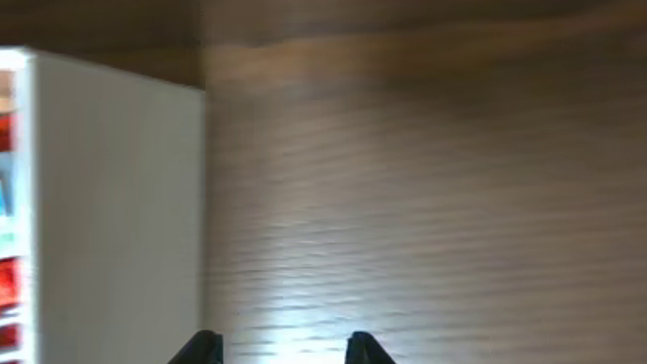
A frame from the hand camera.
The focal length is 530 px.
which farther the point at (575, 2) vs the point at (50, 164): point at (575, 2)
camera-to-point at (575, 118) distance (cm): 17.8
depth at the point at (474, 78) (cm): 18.0
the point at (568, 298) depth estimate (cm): 18.2
